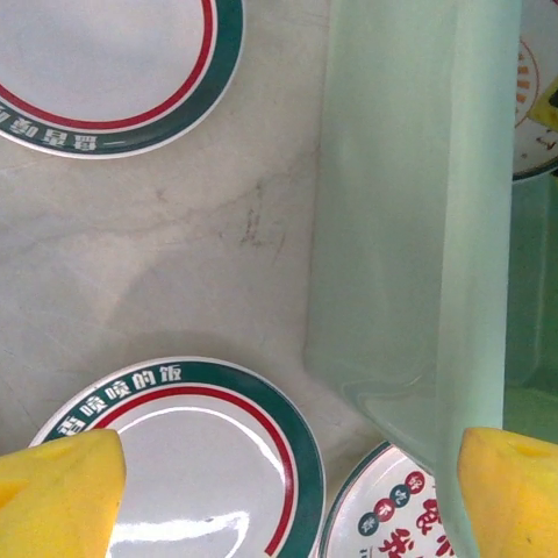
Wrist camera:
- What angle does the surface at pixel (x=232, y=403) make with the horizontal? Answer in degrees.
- about 24 deg
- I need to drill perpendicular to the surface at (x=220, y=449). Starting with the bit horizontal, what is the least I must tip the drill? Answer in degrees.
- about 89 deg
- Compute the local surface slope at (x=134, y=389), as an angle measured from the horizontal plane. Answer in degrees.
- about 28 deg
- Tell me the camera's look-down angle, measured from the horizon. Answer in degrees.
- about 73 deg
